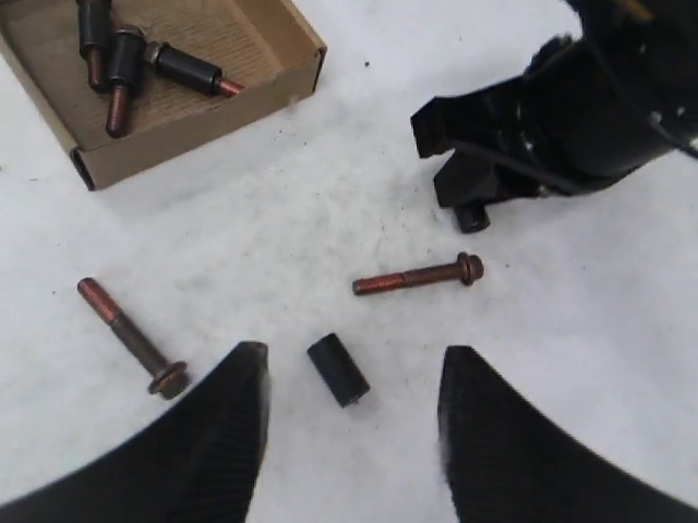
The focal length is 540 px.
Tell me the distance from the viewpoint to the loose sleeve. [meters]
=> 0.265 m
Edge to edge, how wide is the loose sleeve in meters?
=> 0.017 m
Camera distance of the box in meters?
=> 0.297 m
